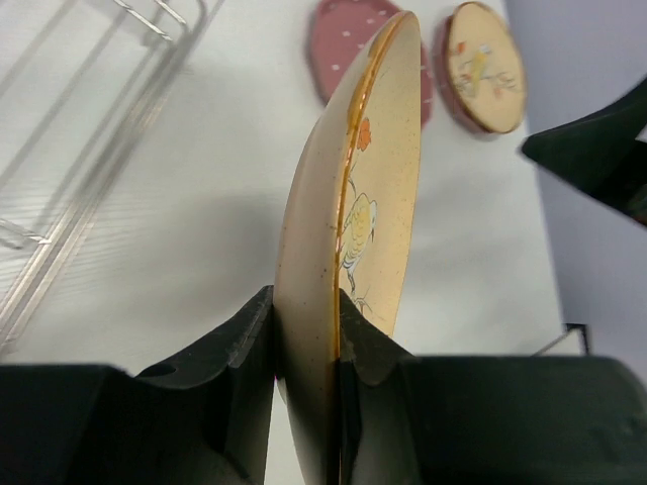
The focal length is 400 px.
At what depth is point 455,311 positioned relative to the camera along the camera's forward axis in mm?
545

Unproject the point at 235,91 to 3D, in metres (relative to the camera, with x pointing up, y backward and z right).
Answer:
(0.154, -0.384, -0.083)

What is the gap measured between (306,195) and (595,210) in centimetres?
78.0

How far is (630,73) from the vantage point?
0.630 metres

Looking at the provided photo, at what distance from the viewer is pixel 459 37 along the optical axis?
575mm

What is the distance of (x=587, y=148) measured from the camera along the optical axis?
26.4 centimetres

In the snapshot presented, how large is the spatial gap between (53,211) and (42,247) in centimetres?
2.7

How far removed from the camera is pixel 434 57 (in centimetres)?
56.4

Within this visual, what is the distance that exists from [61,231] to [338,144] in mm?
272

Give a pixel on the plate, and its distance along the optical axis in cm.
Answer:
(354,191), 17.8 cm

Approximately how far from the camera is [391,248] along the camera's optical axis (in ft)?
0.742

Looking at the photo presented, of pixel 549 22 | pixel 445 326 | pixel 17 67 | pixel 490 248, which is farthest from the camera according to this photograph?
pixel 549 22

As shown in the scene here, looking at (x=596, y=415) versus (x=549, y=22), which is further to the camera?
(x=549, y=22)

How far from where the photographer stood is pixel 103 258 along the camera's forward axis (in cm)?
30.7

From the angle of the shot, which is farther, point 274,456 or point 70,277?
point 274,456

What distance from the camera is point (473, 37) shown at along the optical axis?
60.3 centimetres

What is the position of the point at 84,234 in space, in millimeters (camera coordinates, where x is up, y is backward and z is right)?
(11, -301, -180)

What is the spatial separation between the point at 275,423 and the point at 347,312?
0.308 m
